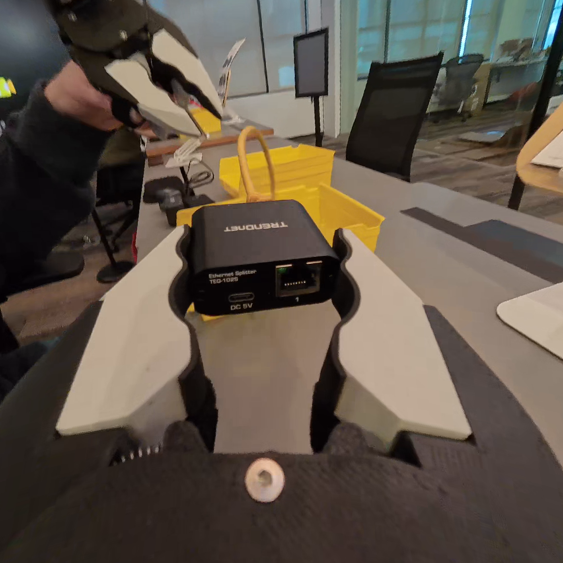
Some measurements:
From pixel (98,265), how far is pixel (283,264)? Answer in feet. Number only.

7.9

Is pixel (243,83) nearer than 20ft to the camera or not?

yes

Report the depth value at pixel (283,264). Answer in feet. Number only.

0.4

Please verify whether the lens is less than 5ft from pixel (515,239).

yes

